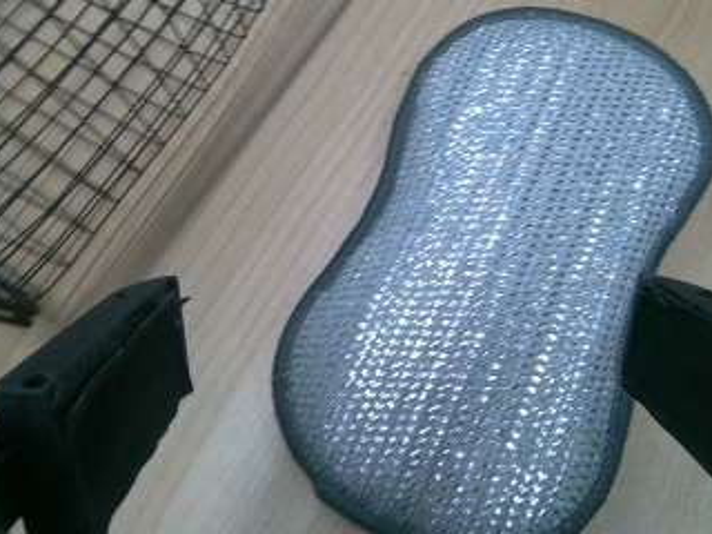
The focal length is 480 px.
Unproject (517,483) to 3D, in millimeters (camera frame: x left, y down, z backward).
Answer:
(-42, 57, -127)

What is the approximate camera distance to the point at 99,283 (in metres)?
0.170

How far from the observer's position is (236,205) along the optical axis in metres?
0.174

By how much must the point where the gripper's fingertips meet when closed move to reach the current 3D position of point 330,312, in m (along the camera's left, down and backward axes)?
(0.016, 0.006, -0.035)

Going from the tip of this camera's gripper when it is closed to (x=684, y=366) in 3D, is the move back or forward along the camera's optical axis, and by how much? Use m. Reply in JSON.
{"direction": "back", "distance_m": 0.036}

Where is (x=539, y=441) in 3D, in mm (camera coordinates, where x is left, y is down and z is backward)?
(-49, 47, -130)

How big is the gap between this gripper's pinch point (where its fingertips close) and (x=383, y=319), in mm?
32

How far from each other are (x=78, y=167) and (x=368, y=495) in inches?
6.17

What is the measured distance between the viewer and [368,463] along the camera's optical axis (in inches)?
5.22

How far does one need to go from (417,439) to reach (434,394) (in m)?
0.013

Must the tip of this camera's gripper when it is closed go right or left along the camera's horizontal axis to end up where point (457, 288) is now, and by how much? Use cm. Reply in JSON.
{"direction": "right", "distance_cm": 2.1}

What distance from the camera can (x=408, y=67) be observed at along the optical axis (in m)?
0.182

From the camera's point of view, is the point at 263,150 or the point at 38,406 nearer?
the point at 38,406

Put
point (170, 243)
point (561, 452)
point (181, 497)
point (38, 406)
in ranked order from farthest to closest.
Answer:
point (170, 243) → point (181, 497) → point (561, 452) → point (38, 406)

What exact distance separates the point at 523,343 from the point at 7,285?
0.567 feet

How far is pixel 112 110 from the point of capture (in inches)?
7.40

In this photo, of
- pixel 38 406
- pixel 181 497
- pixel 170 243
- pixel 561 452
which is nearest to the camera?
pixel 38 406

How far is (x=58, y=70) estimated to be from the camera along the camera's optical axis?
0.648 ft

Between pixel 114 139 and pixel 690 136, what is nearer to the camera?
pixel 690 136

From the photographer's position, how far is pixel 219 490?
0.490 feet

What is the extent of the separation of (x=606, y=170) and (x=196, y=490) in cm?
16.1

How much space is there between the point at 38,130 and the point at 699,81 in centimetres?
24.8

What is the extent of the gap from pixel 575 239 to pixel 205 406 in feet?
0.417

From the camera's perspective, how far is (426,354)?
14.0 centimetres

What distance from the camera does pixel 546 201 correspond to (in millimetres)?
148

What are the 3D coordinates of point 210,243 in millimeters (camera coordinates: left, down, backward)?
(52, -8, -171)

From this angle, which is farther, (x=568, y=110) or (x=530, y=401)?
(x=568, y=110)
